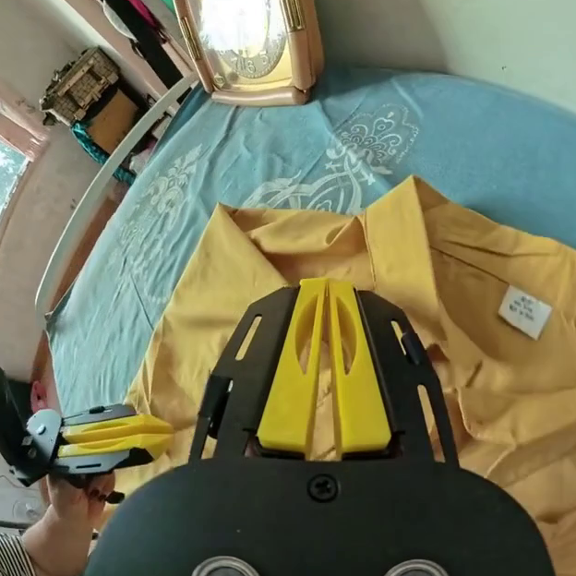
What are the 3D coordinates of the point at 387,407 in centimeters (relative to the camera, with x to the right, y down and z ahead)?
(2.7, 3.3, 6.3)

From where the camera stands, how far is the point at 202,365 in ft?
0.785

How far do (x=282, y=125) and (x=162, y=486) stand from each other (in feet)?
1.302

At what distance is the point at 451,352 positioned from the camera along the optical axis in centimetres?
12.7

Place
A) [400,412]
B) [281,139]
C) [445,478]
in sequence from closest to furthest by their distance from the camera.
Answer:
1. [445,478]
2. [400,412]
3. [281,139]

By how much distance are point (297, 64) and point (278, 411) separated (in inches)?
14.78

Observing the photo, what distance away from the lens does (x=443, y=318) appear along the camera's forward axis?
0.439ft

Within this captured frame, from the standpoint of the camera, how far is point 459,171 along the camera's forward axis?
17.8 centimetres

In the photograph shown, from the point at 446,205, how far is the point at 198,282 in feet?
0.816

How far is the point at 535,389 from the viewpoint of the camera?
0.340ft

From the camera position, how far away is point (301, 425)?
62mm

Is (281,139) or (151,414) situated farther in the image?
(281,139)

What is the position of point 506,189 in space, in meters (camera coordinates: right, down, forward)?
(0.175, -0.082, 0.151)

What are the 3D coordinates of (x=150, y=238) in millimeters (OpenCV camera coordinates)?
(-234, -82, 405)

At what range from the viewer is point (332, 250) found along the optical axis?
0.648 feet

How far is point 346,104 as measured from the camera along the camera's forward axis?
0.274 metres

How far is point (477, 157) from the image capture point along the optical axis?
0.172 metres

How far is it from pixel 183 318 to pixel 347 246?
0.189 metres

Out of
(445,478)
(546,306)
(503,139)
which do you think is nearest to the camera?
(445,478)

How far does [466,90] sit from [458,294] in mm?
254

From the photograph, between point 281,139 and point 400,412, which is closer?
point 400,412

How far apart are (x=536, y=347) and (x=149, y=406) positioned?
0.348 metres
